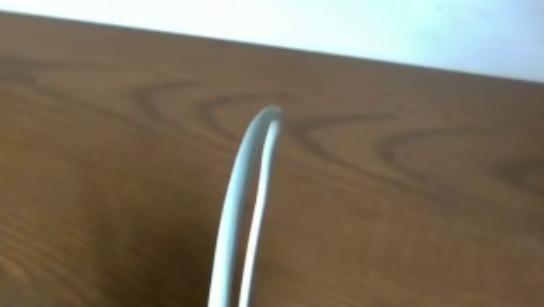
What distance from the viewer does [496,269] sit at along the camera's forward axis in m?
0.485

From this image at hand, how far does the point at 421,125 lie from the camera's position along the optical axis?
572 millimetres

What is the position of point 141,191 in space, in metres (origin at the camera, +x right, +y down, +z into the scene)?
(-0.140, 0.041, 0.587)

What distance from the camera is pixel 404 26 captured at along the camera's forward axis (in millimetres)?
571

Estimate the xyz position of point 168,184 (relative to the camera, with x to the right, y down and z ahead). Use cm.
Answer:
(-11.0, 3.3, 58.6)

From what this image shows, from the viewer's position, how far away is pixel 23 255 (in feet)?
1.869

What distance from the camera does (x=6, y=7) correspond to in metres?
0.796

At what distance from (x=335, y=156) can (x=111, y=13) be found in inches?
14.06

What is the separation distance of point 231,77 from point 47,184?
24.4 centimetres

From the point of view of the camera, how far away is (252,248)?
504 mm

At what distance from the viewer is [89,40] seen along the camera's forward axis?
2.399ft

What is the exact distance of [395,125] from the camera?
0.577m

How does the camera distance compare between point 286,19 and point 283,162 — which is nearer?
point 283,162

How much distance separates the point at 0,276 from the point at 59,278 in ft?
0.237

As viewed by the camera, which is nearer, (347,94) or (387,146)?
(387,146)

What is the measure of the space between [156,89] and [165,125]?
0.058 m

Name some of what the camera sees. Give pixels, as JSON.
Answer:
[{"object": "white cable", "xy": [234, 219]}]

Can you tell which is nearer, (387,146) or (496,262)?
(496,262)
